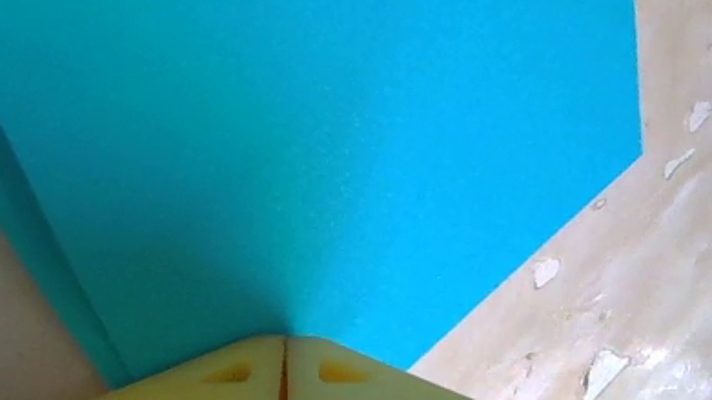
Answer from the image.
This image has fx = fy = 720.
Measured along the approach axis, the fingertips are short of the paper at pixel (288, 15) by 0.006 m.
To face the paper at pixel (288, 15) head-on, the hand should translate 0.001 m to the right and 0.047 m up.
